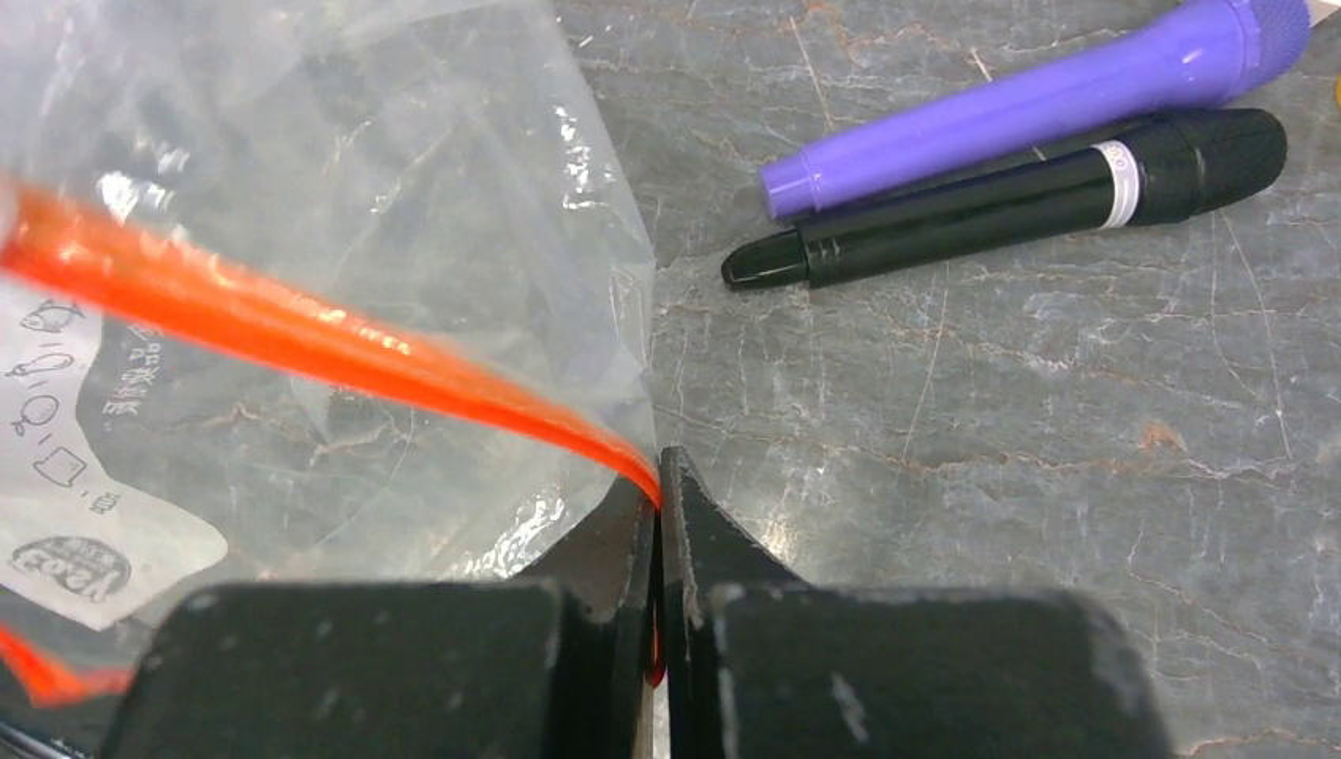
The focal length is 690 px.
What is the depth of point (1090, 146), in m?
0.305
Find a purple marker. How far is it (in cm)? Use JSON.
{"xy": [1044, 101], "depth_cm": 29.3}
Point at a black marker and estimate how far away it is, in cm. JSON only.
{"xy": [1012, 198], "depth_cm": 28.8}
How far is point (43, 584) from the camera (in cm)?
32.8
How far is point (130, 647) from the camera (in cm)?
32.6
